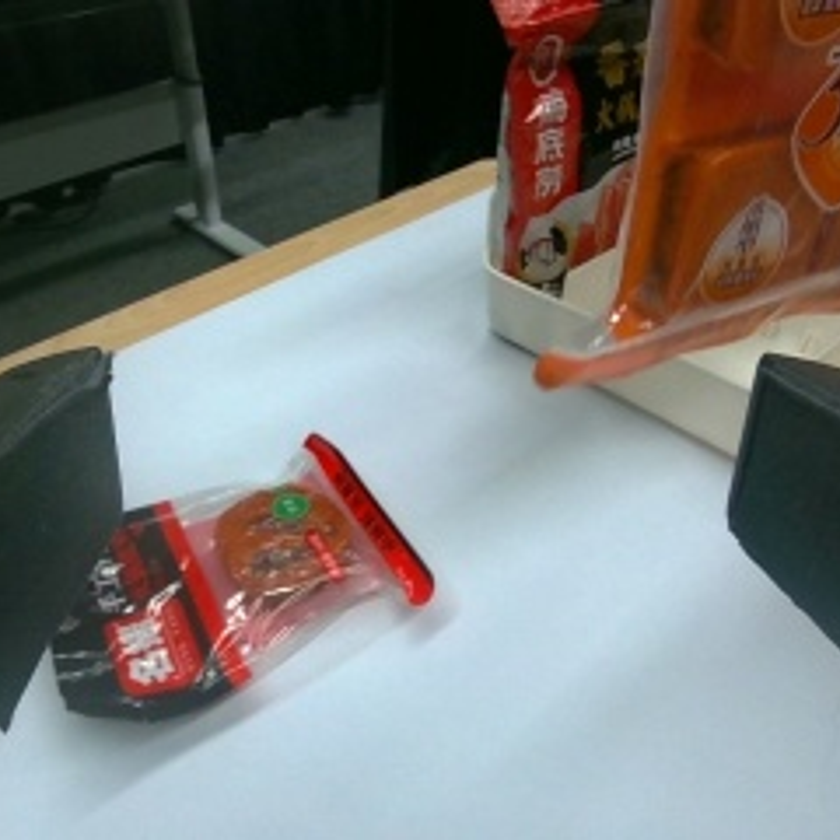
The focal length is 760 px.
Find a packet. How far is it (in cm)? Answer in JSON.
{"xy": [236, 565], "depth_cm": 32.5}
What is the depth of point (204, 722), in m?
0.29
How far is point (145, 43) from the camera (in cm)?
200.9
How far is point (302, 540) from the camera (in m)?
0.33
